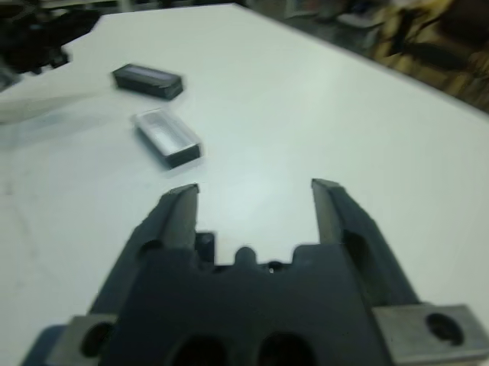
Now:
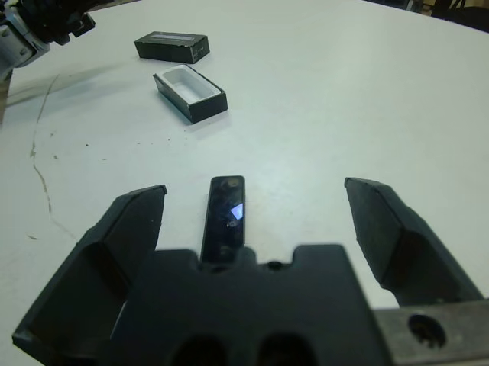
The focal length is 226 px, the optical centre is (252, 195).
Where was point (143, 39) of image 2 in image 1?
[118, 72]
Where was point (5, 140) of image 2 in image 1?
out of view
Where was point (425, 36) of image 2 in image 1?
[370, 91]
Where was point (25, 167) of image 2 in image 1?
[2, 206]
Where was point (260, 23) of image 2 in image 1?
[232, 62]
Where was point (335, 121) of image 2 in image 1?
[292, 172]
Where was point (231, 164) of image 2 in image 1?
[205, 211]
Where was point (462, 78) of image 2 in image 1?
[394, 136]
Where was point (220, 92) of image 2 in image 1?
[197, 141]
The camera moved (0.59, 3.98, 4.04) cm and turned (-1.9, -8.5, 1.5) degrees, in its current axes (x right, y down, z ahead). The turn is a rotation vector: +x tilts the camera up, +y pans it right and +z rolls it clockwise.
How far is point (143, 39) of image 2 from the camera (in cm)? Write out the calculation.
Match in image 1: (118, 72)
Lens distortion: small
Without the rotation = (118, 72) rotated by (1.9, 8.5, -1.5) degrees = (155, 75)
Disparity in y = 75 - 39 = 36 px
Pixels from centre = 75 - 195 = -120 px
Depth = (focal length * move down - pixels from centre * move ahead) / disparity = (226 * 3.98 - (-120) * 4.04) / 36 = (899.48 - (-484.8)) / 36 = 1384.28 / 36 = 38.5 cm
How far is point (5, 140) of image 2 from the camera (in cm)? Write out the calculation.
Match in image 1: out of view, so can't triangulate
Depth by eye: about 26.4 cm
